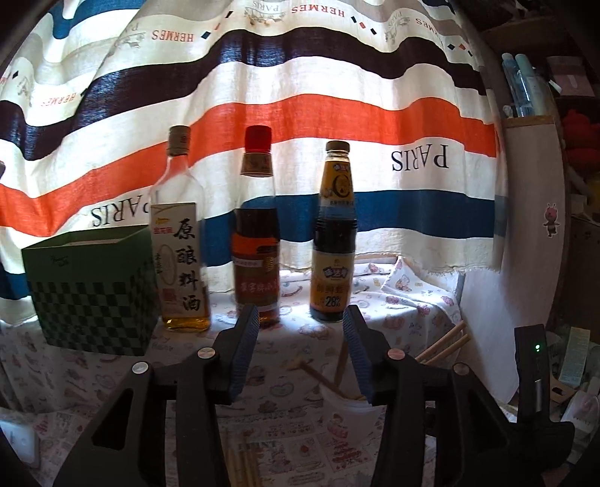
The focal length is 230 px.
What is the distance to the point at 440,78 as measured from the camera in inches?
8.83

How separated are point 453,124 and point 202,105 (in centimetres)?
35.3

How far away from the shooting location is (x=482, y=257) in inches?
11.77

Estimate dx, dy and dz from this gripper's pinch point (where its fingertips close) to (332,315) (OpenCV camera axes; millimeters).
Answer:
(47, 55, 177)

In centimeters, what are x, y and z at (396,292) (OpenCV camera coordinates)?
(18.1, 7.9, 39.4)

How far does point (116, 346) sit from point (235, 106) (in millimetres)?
329

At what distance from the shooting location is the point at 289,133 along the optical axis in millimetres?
282

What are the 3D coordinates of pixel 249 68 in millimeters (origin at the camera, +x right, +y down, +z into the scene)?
(-70, -258, 247)

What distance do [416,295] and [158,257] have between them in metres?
0.428

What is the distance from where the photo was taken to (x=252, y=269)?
0.272 metres

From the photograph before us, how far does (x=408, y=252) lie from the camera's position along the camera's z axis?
0.350 meters

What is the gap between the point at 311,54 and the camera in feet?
0.782

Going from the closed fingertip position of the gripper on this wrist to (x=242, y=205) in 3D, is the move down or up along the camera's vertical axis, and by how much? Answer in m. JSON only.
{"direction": "up", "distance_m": 0.089}

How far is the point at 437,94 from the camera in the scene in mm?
231

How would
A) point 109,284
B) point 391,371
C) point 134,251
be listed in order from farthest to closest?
1. point 134,251
2. point 109,284
3. point 391,371

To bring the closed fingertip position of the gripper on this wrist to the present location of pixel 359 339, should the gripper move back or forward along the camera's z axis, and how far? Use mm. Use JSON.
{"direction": "back", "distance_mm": 43}

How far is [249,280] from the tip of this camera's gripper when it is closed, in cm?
15.6

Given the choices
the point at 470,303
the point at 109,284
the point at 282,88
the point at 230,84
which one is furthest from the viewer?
the point at 470,303

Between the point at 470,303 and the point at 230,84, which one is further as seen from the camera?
the point at 470,303

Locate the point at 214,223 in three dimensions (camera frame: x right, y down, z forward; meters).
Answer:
(-0.107, -0.034, 0.278)

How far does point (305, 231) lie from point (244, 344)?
0.777 ft

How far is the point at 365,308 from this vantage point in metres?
0.352

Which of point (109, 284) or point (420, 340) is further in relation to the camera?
point (420, 340)

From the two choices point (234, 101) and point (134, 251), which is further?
point (234, 101)

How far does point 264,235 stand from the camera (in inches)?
10.80

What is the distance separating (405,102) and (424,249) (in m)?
0.241

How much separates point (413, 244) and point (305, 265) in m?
0.176
